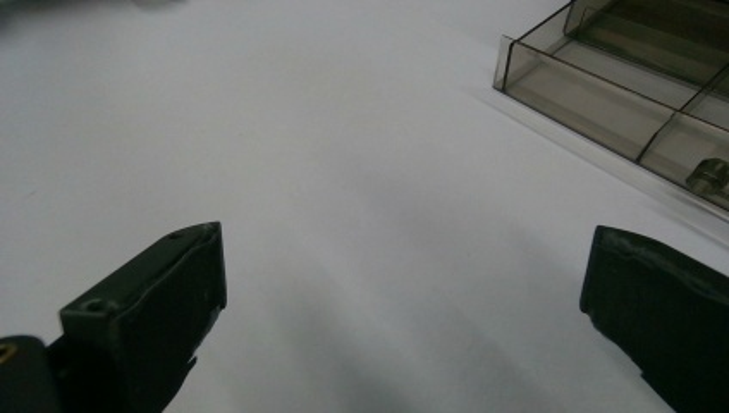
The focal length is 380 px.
Point (401, 236) appears at a camera distance of 154 millimeters.
Of point (581, 255) and point (600, 384), the more distant from the viewpoint is point (581, 255).
Point (293, 286) is at a depth of 146 millimeters.
Along the camera's viewing axis, point (631, 126) is 157 millimeters out.
Looking through the camera, point (650, 105) is about 157 millimeters away.
The camera sees point (432, 148) at a depth of 180 millimeters.
